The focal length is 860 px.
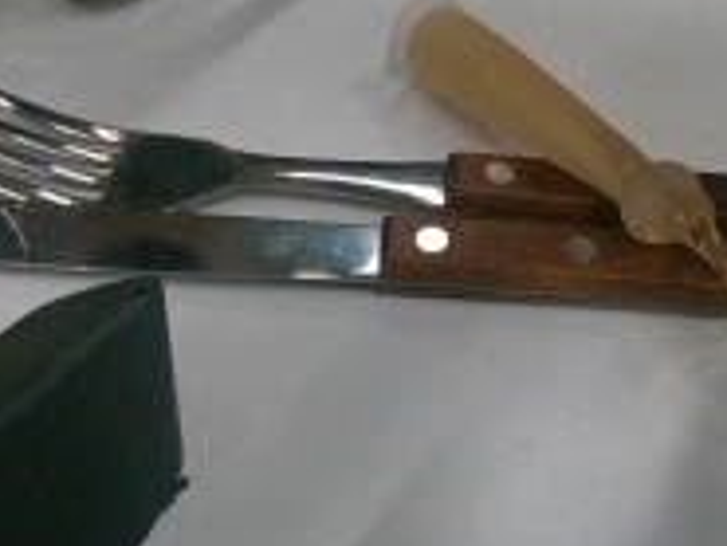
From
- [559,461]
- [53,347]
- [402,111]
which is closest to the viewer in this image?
[53,347]

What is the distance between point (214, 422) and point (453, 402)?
40 mm

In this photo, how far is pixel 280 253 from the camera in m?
0.163

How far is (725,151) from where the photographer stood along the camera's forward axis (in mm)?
185

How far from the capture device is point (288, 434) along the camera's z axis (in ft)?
0.475

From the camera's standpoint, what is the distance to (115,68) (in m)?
0.200

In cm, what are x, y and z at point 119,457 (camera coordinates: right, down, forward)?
(-2.0, 1.6, 7.7)

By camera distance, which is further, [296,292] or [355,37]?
[355,37]

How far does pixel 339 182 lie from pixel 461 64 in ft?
0.120

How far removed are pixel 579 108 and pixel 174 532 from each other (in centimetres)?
10.3

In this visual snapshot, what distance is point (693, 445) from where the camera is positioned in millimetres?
141

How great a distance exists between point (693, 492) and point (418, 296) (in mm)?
60

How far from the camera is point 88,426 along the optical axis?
7.3cm

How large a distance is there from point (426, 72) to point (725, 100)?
0.074 meters

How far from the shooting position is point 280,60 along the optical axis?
20.2cm

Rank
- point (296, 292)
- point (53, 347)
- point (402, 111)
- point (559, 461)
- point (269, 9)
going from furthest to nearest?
point (269, 9)
point (402, 111)
point (296, 292)
point (559, 461)
point (53, 347)

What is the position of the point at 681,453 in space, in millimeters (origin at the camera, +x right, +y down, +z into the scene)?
(55, 31, 140)

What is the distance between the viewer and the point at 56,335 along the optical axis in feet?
0.244

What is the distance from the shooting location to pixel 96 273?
164 mm

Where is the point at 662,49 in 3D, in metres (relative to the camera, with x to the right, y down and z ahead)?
(0.076, -0.057, 0.208)

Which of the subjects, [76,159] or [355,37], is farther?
[355,37]

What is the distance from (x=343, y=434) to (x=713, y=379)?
67mm

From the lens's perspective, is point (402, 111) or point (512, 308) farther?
point (402, 111)
